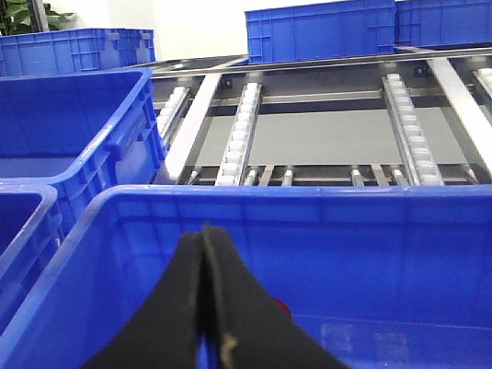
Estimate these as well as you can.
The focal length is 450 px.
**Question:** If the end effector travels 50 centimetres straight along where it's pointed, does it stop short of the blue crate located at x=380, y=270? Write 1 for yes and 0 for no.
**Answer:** 0

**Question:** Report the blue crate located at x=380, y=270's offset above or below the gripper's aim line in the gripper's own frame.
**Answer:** The gripper's vertical error to the blue crate located at x=380, y=270, expressed in its own frame, is 19.2 centimetres down.

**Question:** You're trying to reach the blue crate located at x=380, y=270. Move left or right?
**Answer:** In the photo, the blue crate located at x=380, y=270 is found to the right of the gripper.

